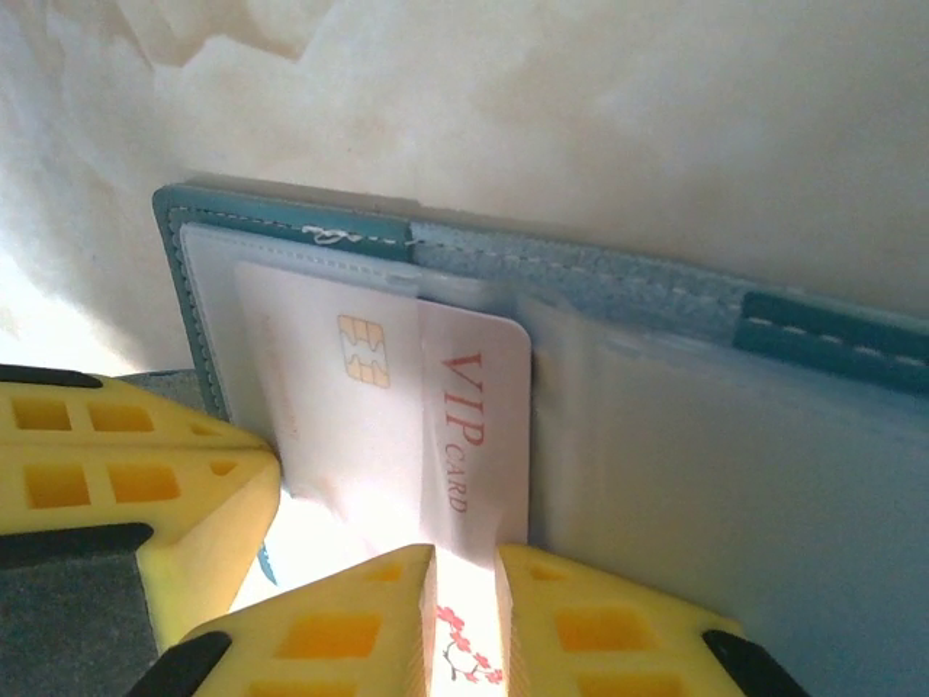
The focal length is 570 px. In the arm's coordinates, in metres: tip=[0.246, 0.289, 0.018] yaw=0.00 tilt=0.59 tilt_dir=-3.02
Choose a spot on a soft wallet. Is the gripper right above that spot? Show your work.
Soft wallet: pixel (730, 427)
Where the gripper would land: (476, 560)
Offset right in the picture ≈ 0.031 m
Offset up in the picture ≈ 0.038 m
Picture right, in the arm's axes = (cos(yaw), sin(yaw)) = (cos(0.00), sin(0.00)) = (1.000, 0.000)
Picture up, in the arm's axes = (-sin(yaw), cos(yaw)) = (0.000, 1.000)
Move = offset right * picture right + offset up * picture up = 0.031 * (1.000, 0.000) + 0.038 * (0.000, 1.000) = (0.031, 0.038) m
Target = tip + move = (0.246, 0.289) + (0.031, 0.038) = (0.277, 0.327) m
Length of the move = sqrt(0.031^2 + 0.038^2) = 0.049 m
Lined up (within 0.02 m)? 0.049 >= 0.02, so no
